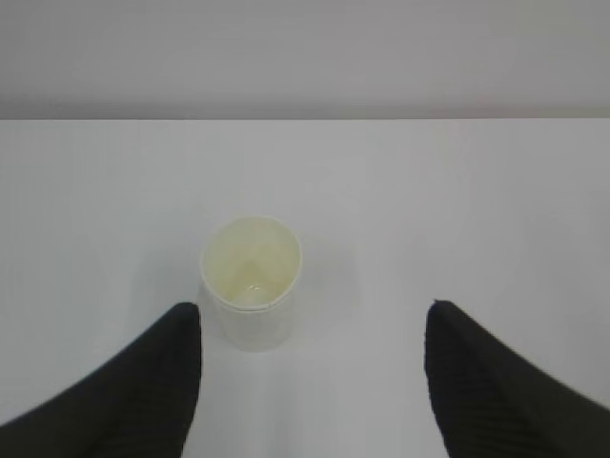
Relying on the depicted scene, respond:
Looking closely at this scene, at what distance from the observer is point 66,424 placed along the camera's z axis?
0.069m

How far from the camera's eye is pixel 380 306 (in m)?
0.394

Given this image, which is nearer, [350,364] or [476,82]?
[350,364]

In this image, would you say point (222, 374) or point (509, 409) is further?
point (222, 374)

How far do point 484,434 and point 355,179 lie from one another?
41.6cm

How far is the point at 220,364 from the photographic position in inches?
14.03

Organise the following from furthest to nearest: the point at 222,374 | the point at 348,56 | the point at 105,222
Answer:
the point at 348,56
the point at 105,222
the point at 222,374

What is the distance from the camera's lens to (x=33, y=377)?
34.4 centimetres

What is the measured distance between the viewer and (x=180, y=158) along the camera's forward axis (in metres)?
0.502

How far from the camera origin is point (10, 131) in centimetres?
52.0

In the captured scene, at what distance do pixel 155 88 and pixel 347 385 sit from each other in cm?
39.3

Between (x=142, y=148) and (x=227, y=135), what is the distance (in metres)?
0.092

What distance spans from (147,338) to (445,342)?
6.4 cm

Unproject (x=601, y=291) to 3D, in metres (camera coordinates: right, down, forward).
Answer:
(0.258, 0.068, 0.412)

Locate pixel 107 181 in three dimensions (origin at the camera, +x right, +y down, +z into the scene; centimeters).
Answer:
(-20.0, -3.2, 47.6)

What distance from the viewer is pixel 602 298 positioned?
408mm

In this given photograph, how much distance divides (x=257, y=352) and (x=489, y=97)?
42.4 centimetres

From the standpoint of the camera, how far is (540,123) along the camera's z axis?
0.567 meters

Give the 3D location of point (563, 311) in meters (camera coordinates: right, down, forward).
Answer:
(0.218, 0.082, 0.398)

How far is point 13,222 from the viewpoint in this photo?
43.6 cm

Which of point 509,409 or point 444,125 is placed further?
point 444,125

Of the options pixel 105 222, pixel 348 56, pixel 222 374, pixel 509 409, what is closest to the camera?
pixel 509 409

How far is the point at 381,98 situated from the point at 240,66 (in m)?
0.174
